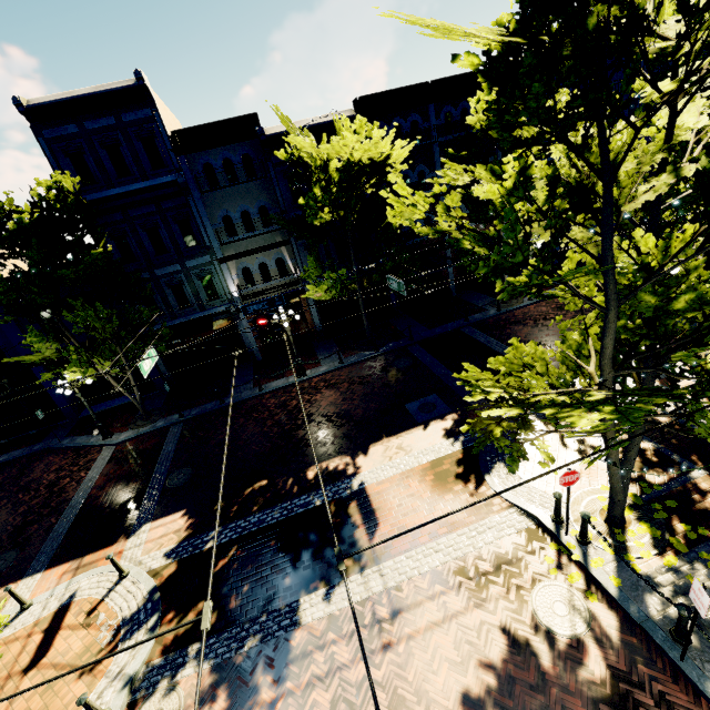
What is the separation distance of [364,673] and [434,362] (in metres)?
12.0

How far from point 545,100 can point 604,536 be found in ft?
25.8

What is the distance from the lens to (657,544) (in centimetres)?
747

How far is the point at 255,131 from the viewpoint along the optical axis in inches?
685

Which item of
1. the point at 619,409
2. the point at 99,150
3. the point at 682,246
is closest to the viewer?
the point at 619,409

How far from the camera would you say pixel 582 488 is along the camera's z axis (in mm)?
9031

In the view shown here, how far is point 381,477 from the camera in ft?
36.4

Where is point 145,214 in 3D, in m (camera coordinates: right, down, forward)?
(-10.55, -7.08, 17.91)

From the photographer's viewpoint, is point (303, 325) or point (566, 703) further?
point (303, 325)

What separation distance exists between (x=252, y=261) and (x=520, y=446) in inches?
696

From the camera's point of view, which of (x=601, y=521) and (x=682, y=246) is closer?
(x=682, y=246)

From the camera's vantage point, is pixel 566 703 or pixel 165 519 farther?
pixel 165 519

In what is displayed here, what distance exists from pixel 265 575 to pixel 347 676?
315 centimetres

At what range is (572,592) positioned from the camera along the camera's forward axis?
23.5ft

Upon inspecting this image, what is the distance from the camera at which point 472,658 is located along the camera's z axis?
662cm

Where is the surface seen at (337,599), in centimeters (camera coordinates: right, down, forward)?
(-39, 559, 812)

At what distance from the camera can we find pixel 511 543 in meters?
8.35

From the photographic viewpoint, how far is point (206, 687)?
719cm

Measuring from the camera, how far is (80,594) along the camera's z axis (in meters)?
9.81

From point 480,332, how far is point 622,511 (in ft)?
37.9

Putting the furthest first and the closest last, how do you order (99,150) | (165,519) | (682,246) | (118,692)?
(99,150) → (165,519) → (118,692) → (682,246)

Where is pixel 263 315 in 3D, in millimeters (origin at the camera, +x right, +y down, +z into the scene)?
(-2977, -1281, 11547)

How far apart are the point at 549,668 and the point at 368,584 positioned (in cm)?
371
